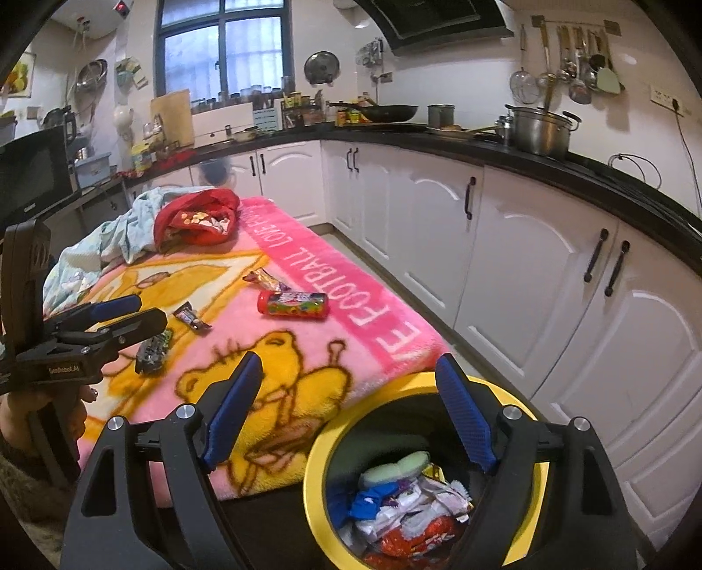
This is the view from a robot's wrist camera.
Q1. Estimate the extra distance from the camera to the surface at column 393, row 138 compared with the wrappers seen at column 191, row 317. Use m.
A1. 0.563

Q2. From the camera, how far is the yellow-rimmed bin seen at column 316, row 461? Use m.
A2. 0.231

Q3. Guess how far the tube seen at column 293, row 304 is from the lens. Use m.
A3. 0.333

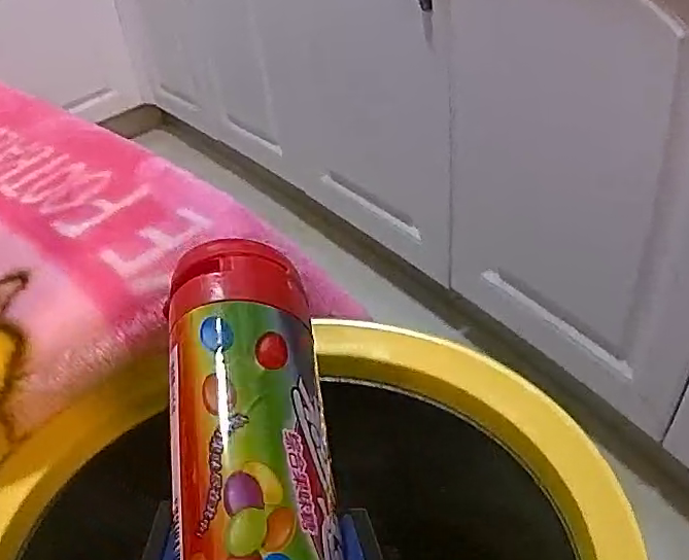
Q4. Estimate the extra distance from the camera to the bin seen at column 587, row 458 compared with the red-capped candy tube seen at column 253, row 479. Use m.
A4. 0.131

Q5. From the camera, how far is the surface at column 358, row 28? Use m.
A5. 0.850

Q6. Guess how far the surface at column 242, row 356 is from the lens. Use m.
A6. 0.107

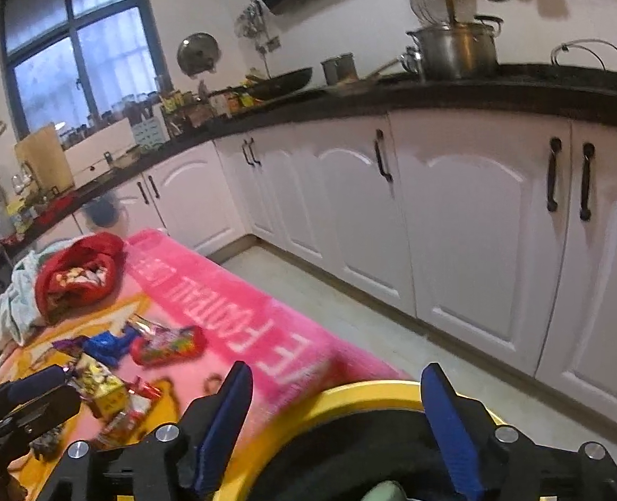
Q7. Estimate the extra distance from the camera to the red cloth bag seen at column 79, row 274 compared with the black counter seen at column 551, row 88. Use m.
A7. 0.167

Q8. From the camera, how far is the surface at column 303, row 206? Use m.
A8. 1.175

Q9. Guess how far the surface at column 273, row 73 is from the lens. Use m.
A9. 1.873

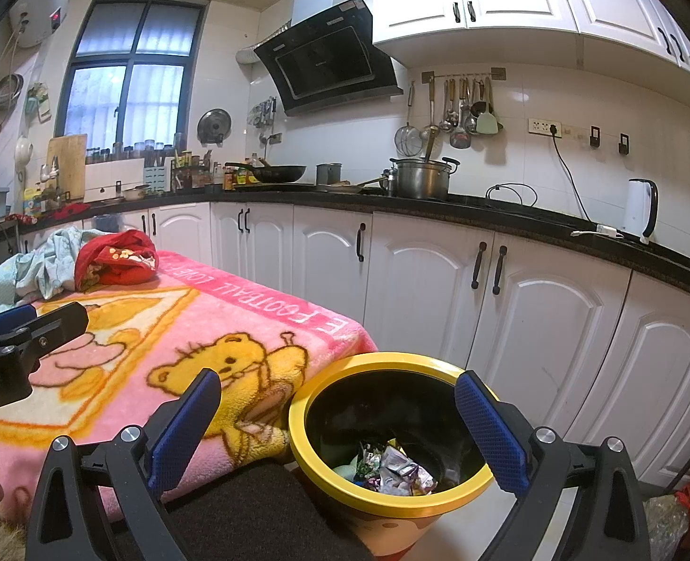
Q10. Estimate the extra distance from the camera to the yellow-rimmed trash bin seen at column 390, row 500 compared with the dark cushion seen at column 256, row 522. Use m.
A10. 0.030

Q11. From the camera, how far is the surface at column 155, row 396? Use m.
A11. 0.232

Q12. Guess how far the surface at column 99, row 386 is from the lens. Use m.
A12. 0.221

